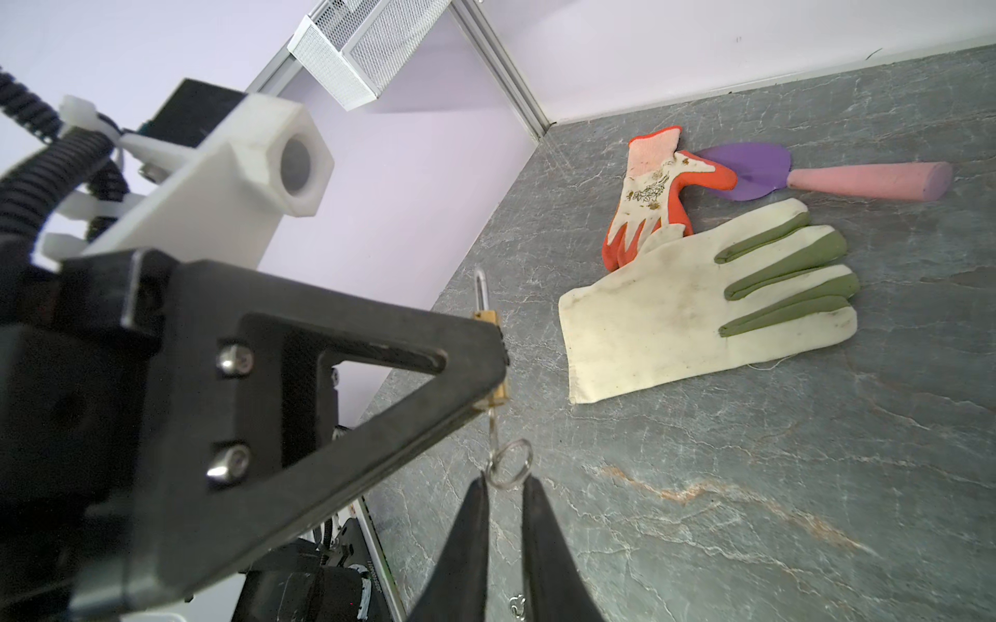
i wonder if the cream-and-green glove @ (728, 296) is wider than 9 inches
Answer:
no
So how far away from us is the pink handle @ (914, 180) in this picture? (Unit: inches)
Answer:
roughly 9.8 inches
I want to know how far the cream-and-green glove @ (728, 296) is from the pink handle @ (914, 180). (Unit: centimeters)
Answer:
roughly 13.8 centimeters
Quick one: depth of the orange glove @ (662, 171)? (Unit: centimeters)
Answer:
roughly 43.2 centimeters
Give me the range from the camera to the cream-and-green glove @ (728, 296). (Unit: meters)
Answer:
roughly 0.319 meters
